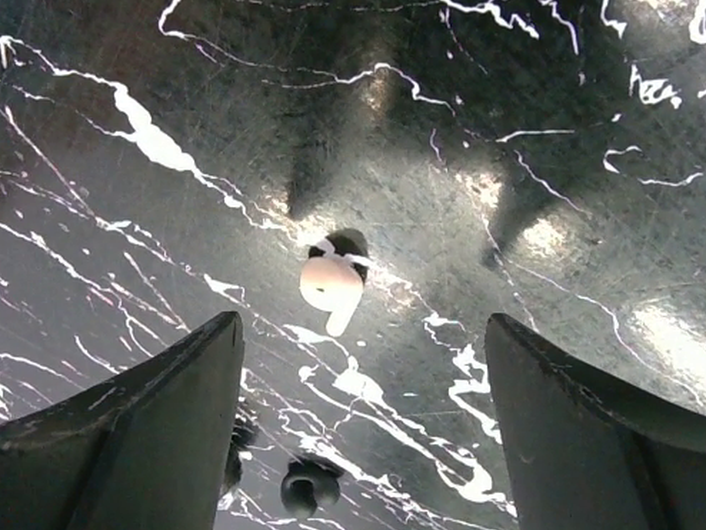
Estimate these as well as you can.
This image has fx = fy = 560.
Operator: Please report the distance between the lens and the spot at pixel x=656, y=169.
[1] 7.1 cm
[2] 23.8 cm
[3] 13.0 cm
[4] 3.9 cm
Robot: [3] 13.0 cm
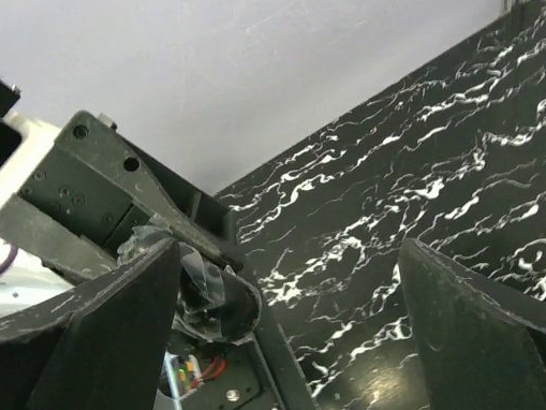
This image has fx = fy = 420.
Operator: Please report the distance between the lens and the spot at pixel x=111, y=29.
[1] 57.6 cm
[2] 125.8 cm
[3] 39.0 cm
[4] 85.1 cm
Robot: [1] 57.6 cm
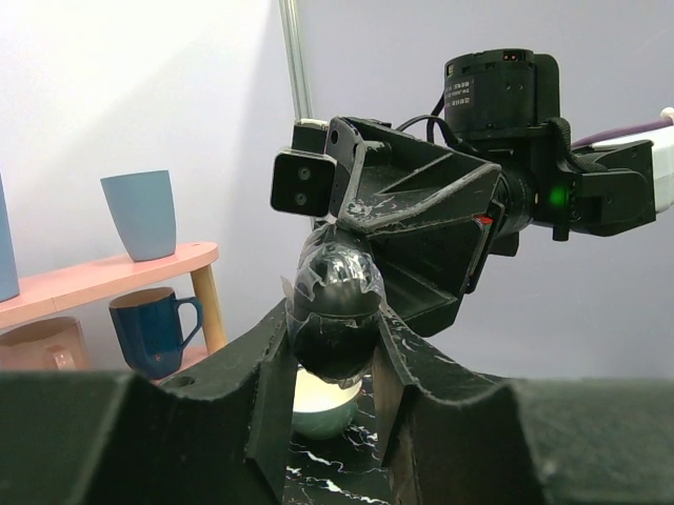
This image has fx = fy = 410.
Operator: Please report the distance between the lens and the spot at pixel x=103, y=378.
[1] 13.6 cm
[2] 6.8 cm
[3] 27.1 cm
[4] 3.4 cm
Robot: [4] 3.4 cm
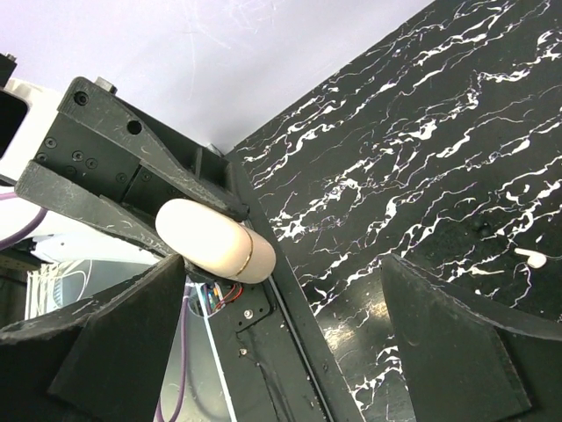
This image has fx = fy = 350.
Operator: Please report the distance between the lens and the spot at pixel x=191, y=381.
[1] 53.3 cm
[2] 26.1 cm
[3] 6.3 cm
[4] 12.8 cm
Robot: [1] 53.3 cm
